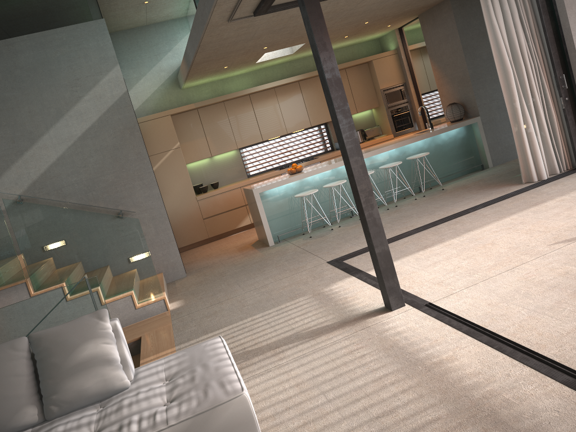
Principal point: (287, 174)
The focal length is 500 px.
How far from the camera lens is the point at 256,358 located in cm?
379

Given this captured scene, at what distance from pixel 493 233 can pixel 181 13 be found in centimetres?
703

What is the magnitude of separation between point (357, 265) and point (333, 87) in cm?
236

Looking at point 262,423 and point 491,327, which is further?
point 491,327

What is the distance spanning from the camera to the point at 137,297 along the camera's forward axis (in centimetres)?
571

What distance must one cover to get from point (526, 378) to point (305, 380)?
1.33m

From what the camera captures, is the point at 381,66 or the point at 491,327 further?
the point at 381,66

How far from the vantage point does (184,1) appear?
884 cm

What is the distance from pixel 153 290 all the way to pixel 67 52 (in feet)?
11.3

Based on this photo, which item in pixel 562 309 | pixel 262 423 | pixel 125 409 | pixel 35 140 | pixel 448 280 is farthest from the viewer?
pixel 35 140

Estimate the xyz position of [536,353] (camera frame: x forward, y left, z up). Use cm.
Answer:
(279, -140, -101)

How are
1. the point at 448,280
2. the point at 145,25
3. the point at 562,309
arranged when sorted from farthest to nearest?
the point at 145,25
the point at 448,280
the point at 562,309

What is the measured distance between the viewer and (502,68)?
6.57 metres

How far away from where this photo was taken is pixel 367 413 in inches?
106

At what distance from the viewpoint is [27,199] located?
660 centimetres

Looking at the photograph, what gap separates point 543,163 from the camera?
21.6 feet

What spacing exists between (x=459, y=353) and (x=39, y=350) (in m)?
2.50

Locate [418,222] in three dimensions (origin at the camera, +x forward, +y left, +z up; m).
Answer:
(6.34, -1.66, -0.61)

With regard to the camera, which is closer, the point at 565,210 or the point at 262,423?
the point at 262,423

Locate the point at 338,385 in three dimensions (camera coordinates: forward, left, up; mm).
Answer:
(3067, -314, -1300)

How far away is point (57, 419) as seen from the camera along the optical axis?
9.26 feet

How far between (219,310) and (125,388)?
226cm

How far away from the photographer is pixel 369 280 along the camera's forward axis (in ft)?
15.6
